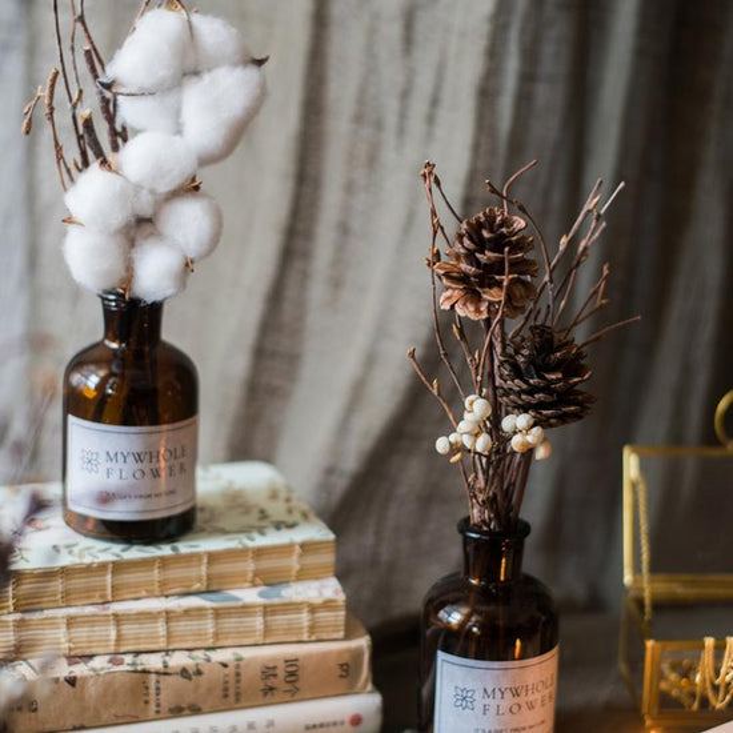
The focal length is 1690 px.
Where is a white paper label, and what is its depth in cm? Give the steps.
Location: (131, 469)
Edge pixels: (67, 469), (195, 469)
Size in pixels = 195 - 67 = 128 px
True size ≈ 6.9 cm
Distance = focal length · true size / size in pixels = 1690 · 6.9 / 128 = 91.1 cm
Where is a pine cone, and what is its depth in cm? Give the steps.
Location: (488, 267)
Edge pixels: (469, 317), (507, 213)
Size in pixels = √((507 - 469)² + (317 - 213)²) = 111 px
True size ≈ 5.4 cm
Distance = focal length · true size / size in pixels = 1690 · 5.4 / 111 = 82.2 cm
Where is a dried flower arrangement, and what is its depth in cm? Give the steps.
Location: (509, 340)
Edge pixels: (499, 529), (531, 161)
Size in pixels = √((531 - 499)² + (529 - 161)²) = 369 px
True size ≈ 18.5 cm
Distance = focal length · true size / size in pixels = 1690 · 18.5 / 369 = 84.7 cm
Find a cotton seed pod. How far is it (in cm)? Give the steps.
Location: (220, 109)
Edge pixels: (193, 151), (248, 64)
Size in pixels = √((248 - 193)² + (151 - 64)²) = 103 px
True size ≈ 5.3 cm
Distance = focal length · true size / size in pixels = 1690 · 5.3 / 103 = 87.0 cm
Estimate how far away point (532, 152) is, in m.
1.136
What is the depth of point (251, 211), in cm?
111.0
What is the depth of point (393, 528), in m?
1.182
